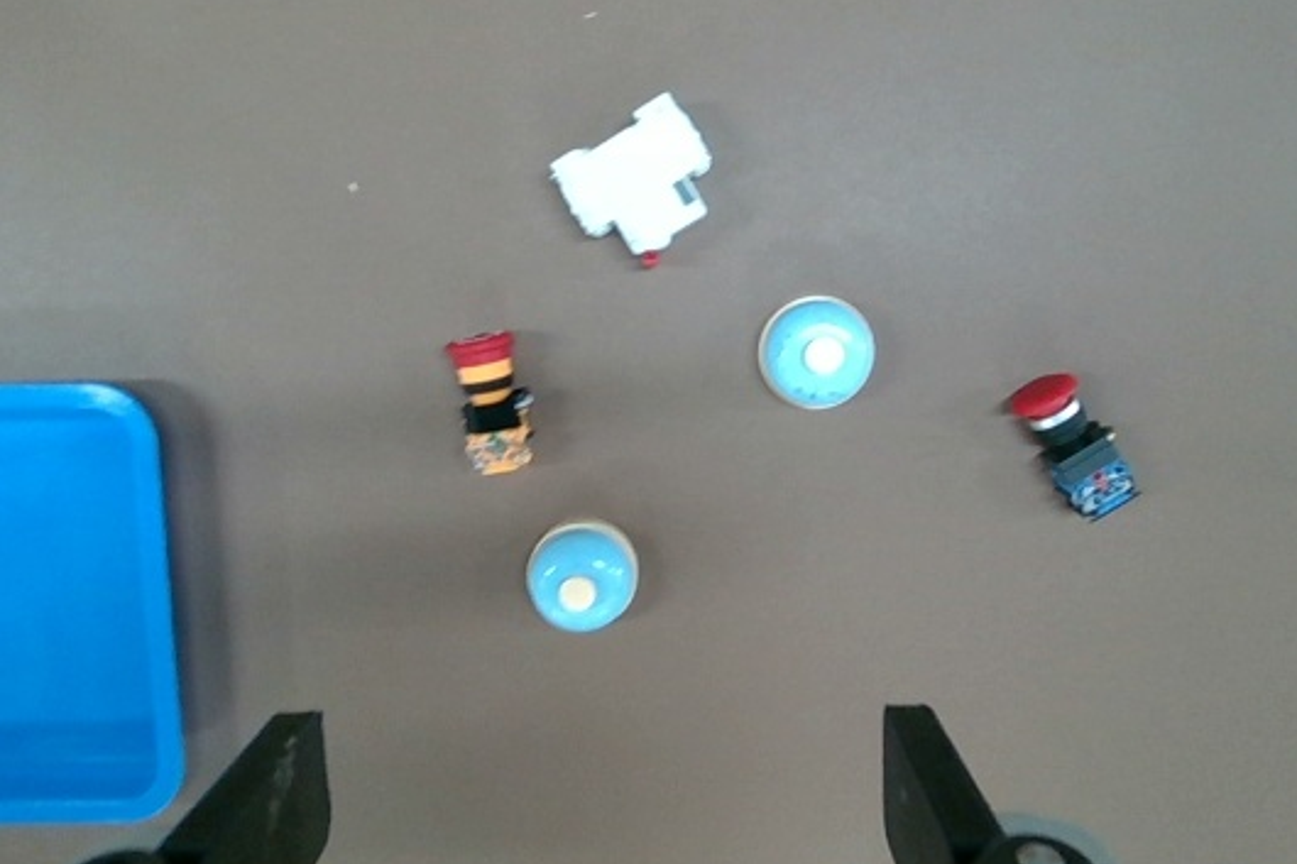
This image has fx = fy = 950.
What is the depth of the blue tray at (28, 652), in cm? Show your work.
Actual size ≈ 26.4 cm
Edge pixels: (30, 385), (30, 821)
Size in pixels = 821 - 385 = 436 px
Depth = focal length × actual size / size in pixels = 950 × 26.4 / 436 = 57.5 cm
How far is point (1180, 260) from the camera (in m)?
0.532
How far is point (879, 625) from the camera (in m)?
0.563
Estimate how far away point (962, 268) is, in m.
0.538
